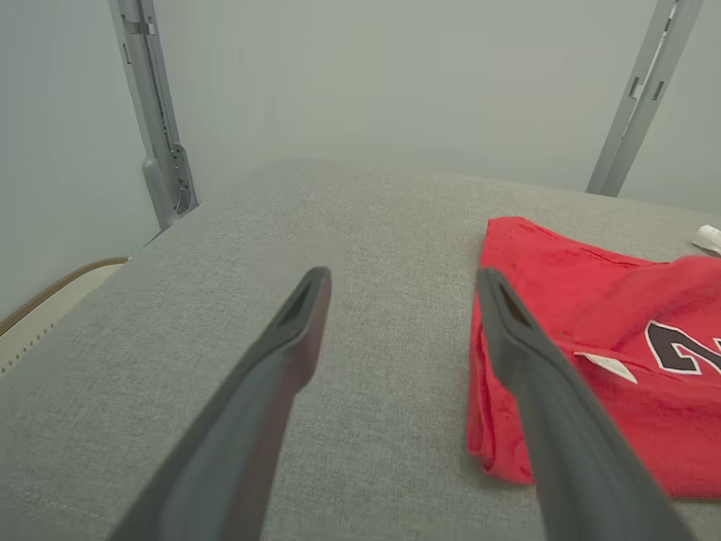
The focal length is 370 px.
<question>closer to camera: the spot at pixel (343, 113) or the spot at pixel (121, 380)?</question>
<answer>spot at pixel (121, 380)</answer>
<question>From where this photo was taken, how far away is the spot at pixel (217, 116), in cm? Leave out the unit.</question>
<answer>85.3</answer>
<question>Which is the more distant of the spot at pixel (156, 349) and the spot at pixel (98, 306)?</question>
<answer>spot at pixel (98, 306)</answer>
<question>How much distance separates the camera from the spot at pixel (4, 382), in cm? Leave out the unit.</question>
<answer>24.5</answer>
